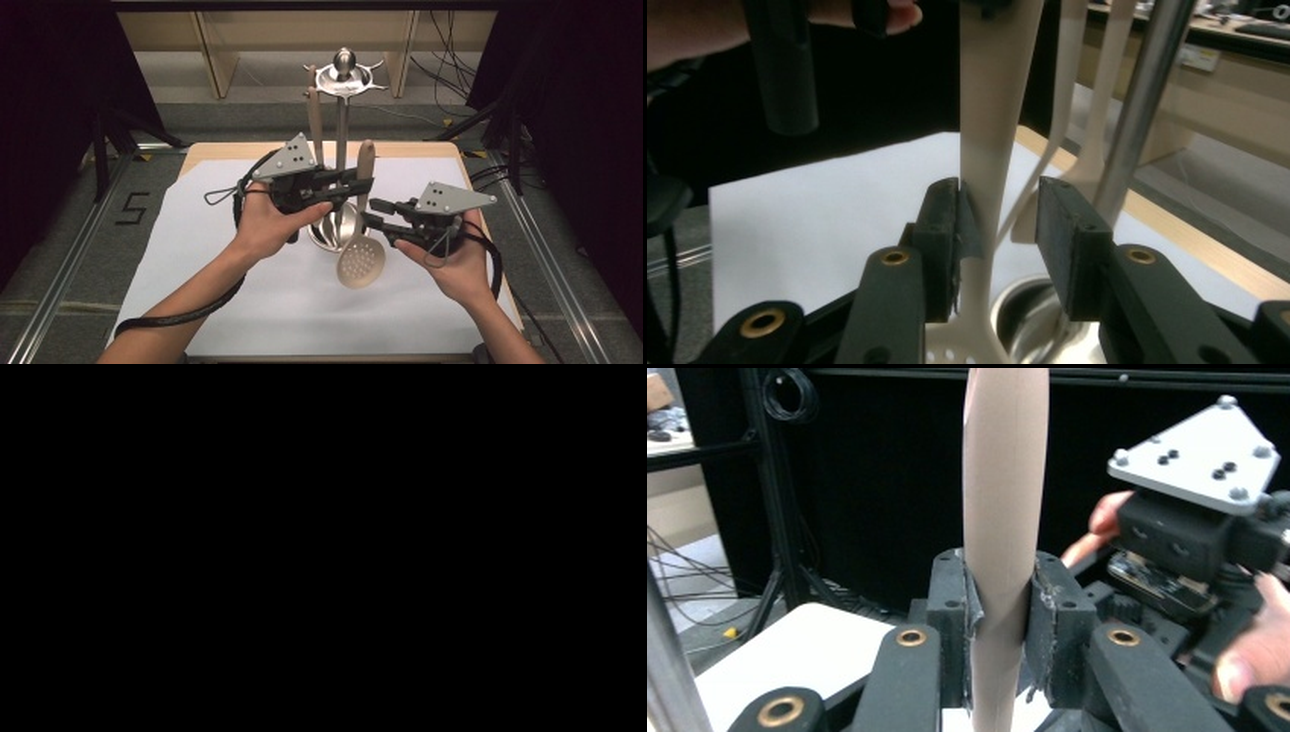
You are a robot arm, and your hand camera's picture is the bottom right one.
Question: camera to the surface at (x=1007, y=670) distance pls
Answer: Somewhere near 4.5 inches.

Question: the camera and the handle at (x=1001, y=560) more than 8.5 inches apart?
Answer: Nope

Question: What's the z-distance of the surface at (x=689, y=626) from the camera?
Answer: Somewhere near 57.2 inches.

Question: Work out which of the surface at (x=1183, y=613) and the surface at (x=696, y=568) is closer to the camera.
Answer: The surface at (x=1183, y=613) is nearer the lens.

Question: depth check: the surface at (x=647, y=652) beyond the surface at (x=892, y=674)?
Answer: Yep

